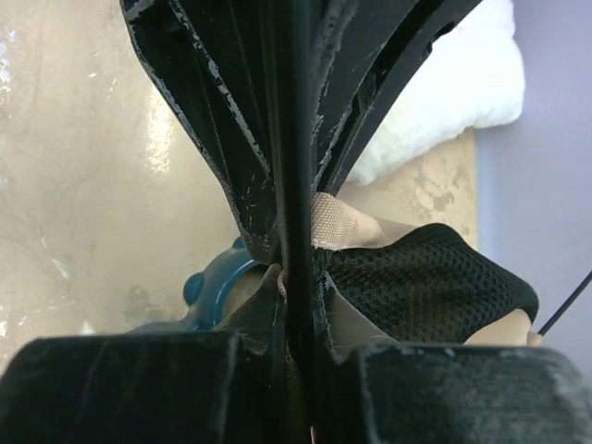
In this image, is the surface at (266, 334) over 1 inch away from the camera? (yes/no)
yes
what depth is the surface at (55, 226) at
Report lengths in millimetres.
342 millimetres
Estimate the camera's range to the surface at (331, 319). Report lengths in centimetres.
8.8 centimetres
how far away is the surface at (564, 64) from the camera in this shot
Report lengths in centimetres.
52.0 centimetres
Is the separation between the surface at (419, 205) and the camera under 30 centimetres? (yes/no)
no
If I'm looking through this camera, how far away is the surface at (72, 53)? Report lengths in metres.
0.354 metres
